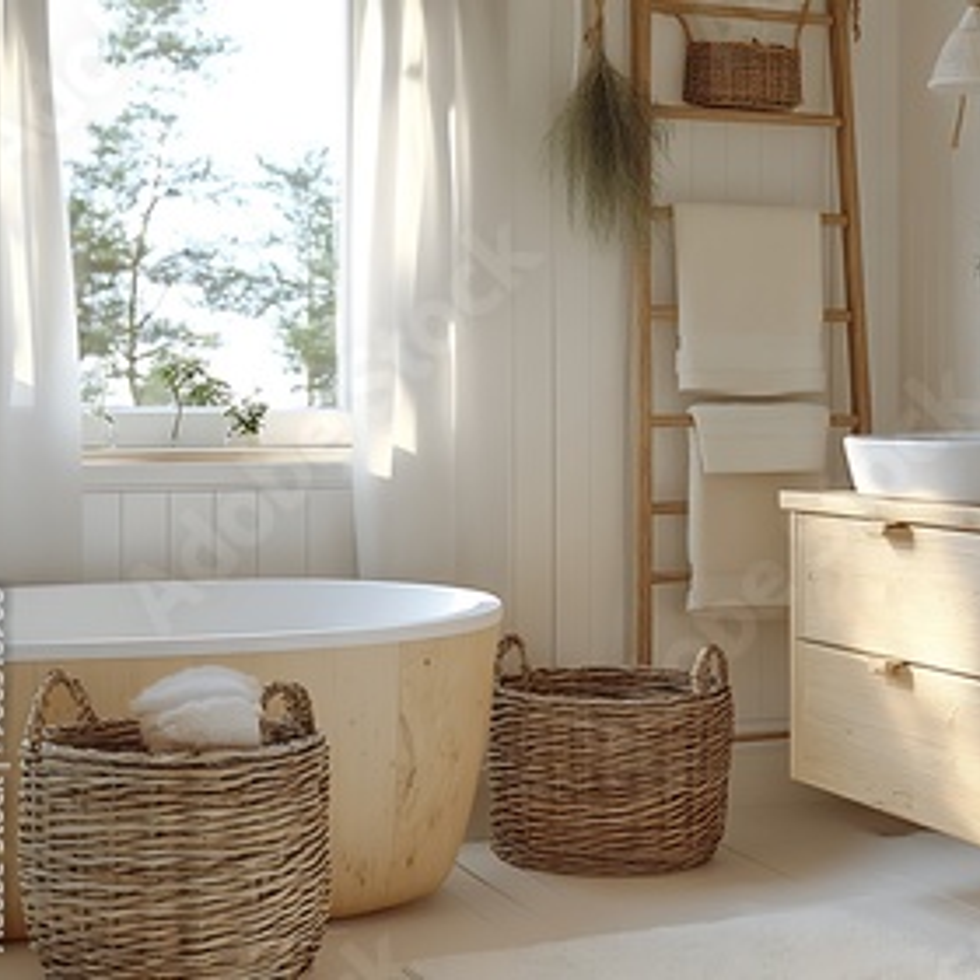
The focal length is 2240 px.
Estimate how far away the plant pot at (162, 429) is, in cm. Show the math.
Opposite edges: (111, 427), (229, 426)
Physical size: about 25.4 cm
Apparent size = sqrt((229 - 111)^2 + (427 - 426)^2) = 118 px
Depth = focal length * physical size / apparent size = 2240 * 25.4 / 118 = 482.2 cm
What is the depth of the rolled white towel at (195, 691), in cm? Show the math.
Opposite edges: (130, 704), (258, 682)
Physical size: about 20.6 cm
Apparent size = sqrt((258 - 130)^2 + (704 - 682)^2) = 130 px
Depth = focal length * physical size / apparent size = 2240 * 20.6 / 130 = 355.0 cm
